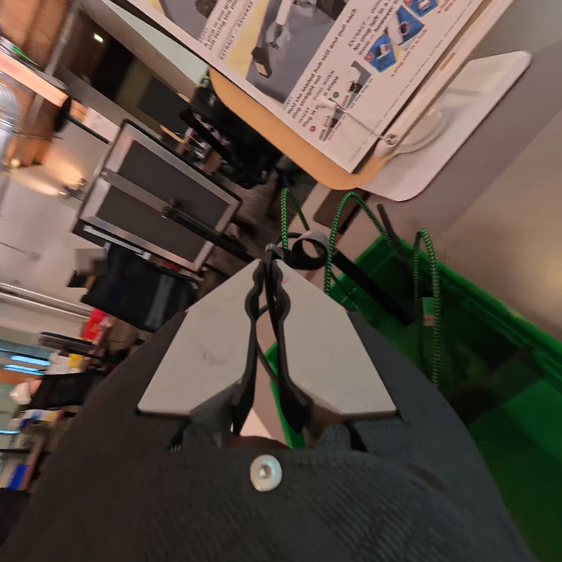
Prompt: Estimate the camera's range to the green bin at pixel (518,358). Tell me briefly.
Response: 18.4 cm or so.

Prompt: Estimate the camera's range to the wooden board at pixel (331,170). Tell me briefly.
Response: 32.8 cm or so.

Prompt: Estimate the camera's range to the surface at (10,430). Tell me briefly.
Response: 453.1 cm or so.

